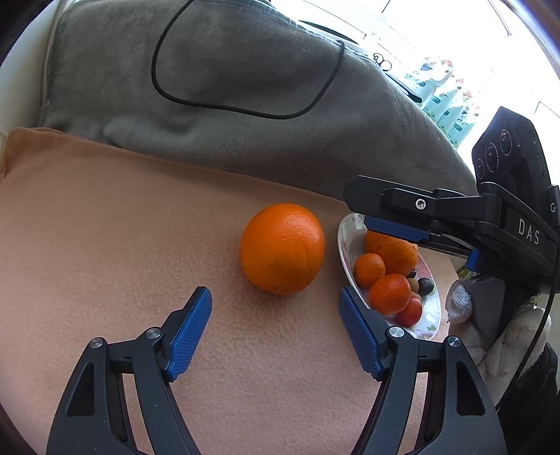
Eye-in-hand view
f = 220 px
How far would I have to move to get from the spot at pixel (x=335, y=353) to the spot at pixel (x=191, y=143) in a straight line in centimetres?
The actual distance between the spot at pixel (x=335, y=353) and the spot at pixel (x=191, y=143) is close to 23.4cm.
How far would I have to move to get from the spot at pixel (x=359, y=363) to the spot at pixel (x=179, y=212) in a straight line in centimetres?
The actual distance between the spot at pixel (x=359, y=363) and the spot at pixel (x=179, y=212) is close to 20.9cm.
How far would I have to move to get from the spot at pixel (x=398, y=180) to the spot at pixel (x=359, y=142) in a straight line in centimetres?
The actual distance between the spot at pixel (x=398, y=180) and the spot at pixel (x=359, y=142) is close to 10.5cm.
Which sits further from the lens, the spot at pixel (x=335, y=353) or the spot at pixel (x=179, y=212)?
Of the pair the spot at pixel (x=179, y=212) and the spot at pixel (x=335, y=353), the one farther out is the spot at pixel (x=179, y=212).
Which is the closer of the two, the spot at pixel (x=359, y=142) or the spot at pixel (x=166, y=272)?
From the camera's viewpoint, the closer of the spot at pixel (x=359, y=142) and the spot at pixel (x=166, y=272) is the spot at pixel (x=166, y=272).
In this picture, how far from the camera is the spot at pixel (x=191, y=143) in centimetres?
Measured from the camera, the spot at pixel (x=191, y=143) is 19.1cm away.
How far off is the spot at pixel (x=398, y=180) from whoever took this picture in centimetres?
The spot at pixel (x=398, y=180) has a depth from the camera of 26.6cm.
